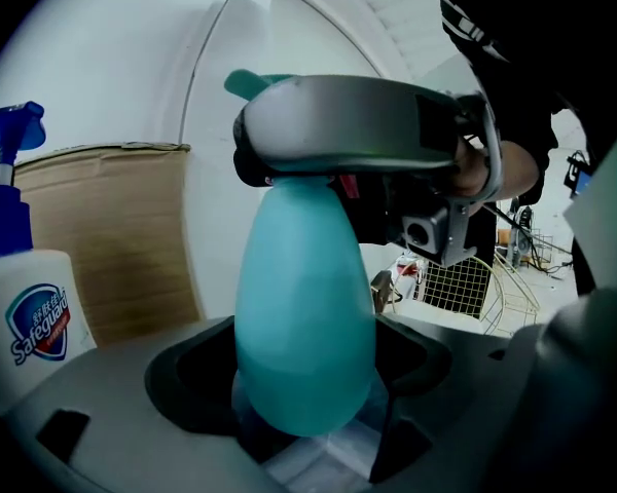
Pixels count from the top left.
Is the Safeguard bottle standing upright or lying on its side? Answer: The Safeguard bottle is standing upright.
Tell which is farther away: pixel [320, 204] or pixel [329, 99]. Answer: That would be pixel [320, 204].
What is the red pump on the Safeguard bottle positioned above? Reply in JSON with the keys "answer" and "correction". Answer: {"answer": "the white body of the Safeguard bottle", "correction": "the pump is blue, not red"}
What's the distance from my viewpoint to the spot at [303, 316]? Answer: 5.3 centimeters, roughly.
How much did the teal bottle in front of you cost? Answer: Can't tell from the photo.
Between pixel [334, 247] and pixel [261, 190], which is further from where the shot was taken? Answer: My answer is pixel [261, 190].
